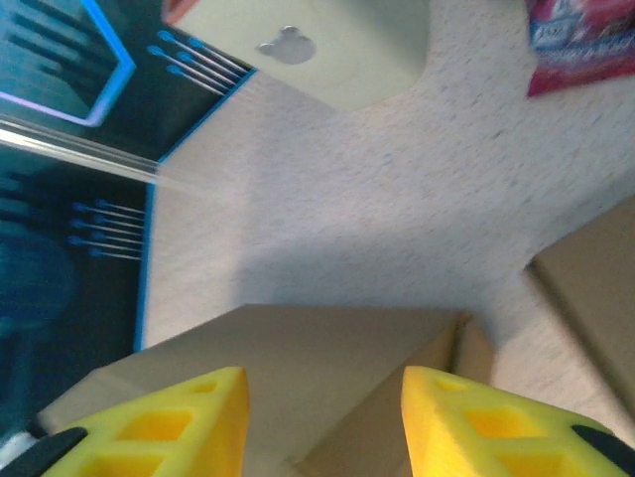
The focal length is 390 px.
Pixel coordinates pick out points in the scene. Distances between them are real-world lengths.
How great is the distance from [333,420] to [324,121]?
36.3 centimetres

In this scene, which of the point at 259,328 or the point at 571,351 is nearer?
the point at 571,351

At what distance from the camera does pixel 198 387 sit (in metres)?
0.08

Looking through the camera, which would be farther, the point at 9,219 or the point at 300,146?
the point at 9,219

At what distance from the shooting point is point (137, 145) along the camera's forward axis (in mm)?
835

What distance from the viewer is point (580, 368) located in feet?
0.78

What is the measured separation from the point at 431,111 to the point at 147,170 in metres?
0.73

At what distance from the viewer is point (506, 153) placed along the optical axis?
0.29 m

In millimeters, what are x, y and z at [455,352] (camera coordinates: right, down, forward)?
(86, 69, 244)

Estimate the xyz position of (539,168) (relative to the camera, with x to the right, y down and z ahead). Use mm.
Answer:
(157, -53, 275)

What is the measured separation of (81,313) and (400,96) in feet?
2.32

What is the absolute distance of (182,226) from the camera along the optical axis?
713 millimetres

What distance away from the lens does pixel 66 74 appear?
0.64m

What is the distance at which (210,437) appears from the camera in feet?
0.22

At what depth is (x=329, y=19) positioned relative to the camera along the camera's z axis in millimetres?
291

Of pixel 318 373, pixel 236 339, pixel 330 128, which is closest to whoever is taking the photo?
pixel 318 373

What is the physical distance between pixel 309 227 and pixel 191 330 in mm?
173
